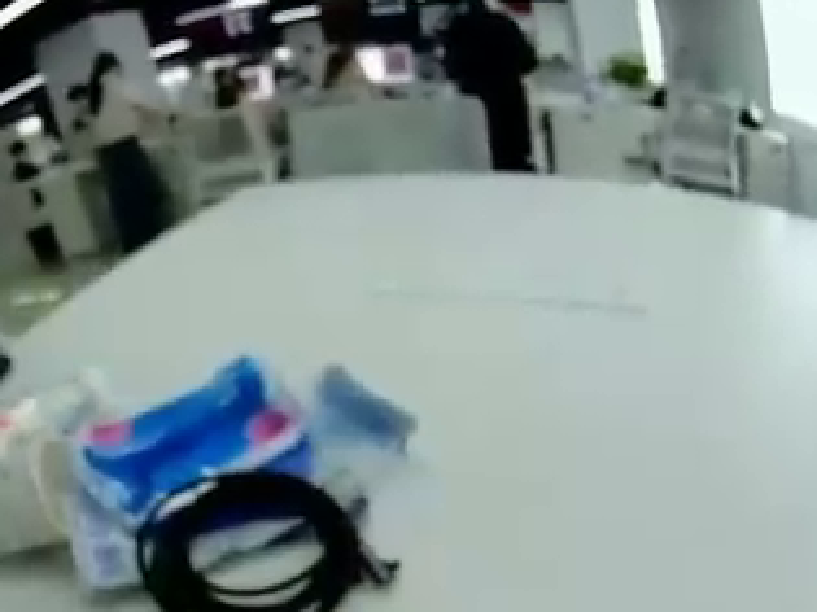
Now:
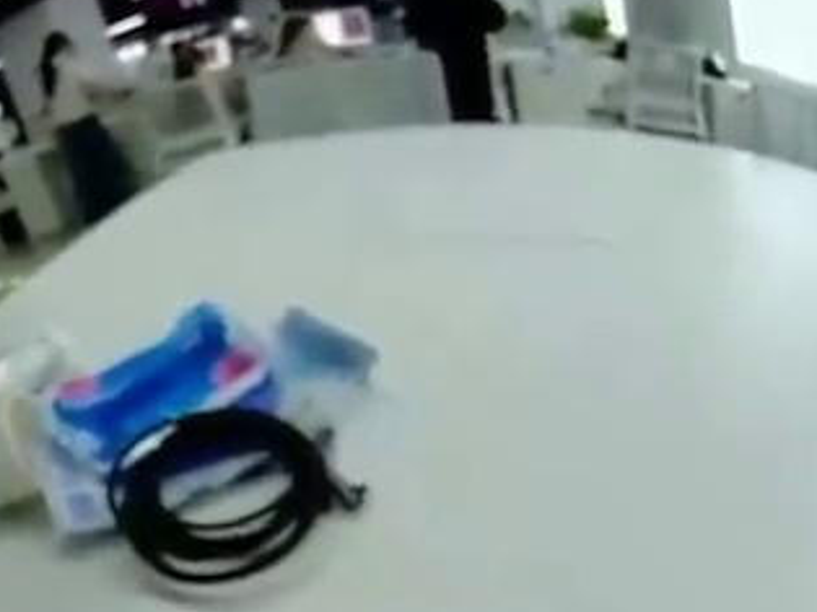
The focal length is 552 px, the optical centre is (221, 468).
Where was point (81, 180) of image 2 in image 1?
[118, 202]
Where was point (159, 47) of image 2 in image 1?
[202, 73]
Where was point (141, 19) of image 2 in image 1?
[185, 43]
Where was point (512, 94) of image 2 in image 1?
[550, 140]
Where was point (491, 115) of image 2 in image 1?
[528, 162]
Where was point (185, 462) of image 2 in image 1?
[217, 522]
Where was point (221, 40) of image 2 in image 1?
[264, 69]
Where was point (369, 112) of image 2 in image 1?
[410, 156]
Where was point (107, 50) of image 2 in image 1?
[151, 72]
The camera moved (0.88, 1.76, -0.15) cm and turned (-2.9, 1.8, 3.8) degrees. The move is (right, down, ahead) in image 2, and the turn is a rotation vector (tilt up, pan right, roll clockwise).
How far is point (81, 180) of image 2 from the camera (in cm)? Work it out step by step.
Match in image 1: (118, 202)
Lens distortion: too large to triangulate
Estimated depth ~ 317.1 cm
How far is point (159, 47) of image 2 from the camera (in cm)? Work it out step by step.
Match in image 1: (202, 73)
Lens distortion: too large to triangulate
Estimated depth ~ 290.5 cm
